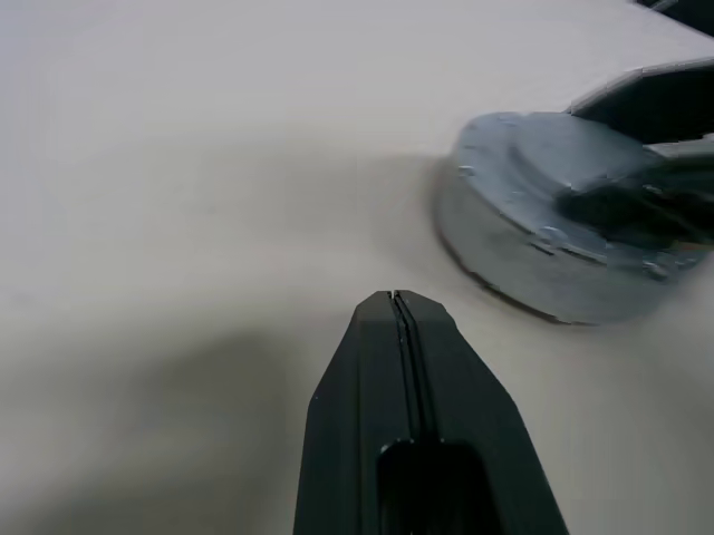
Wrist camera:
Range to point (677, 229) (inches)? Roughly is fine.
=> About 5 in.
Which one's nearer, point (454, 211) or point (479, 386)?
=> Point (479, 386).
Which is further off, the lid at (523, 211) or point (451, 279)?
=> Point (451, 279).
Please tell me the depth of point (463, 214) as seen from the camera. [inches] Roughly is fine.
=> About 6 in.
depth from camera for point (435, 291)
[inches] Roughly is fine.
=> About 6 in.
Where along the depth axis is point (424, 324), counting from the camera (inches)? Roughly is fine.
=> About 3 in.
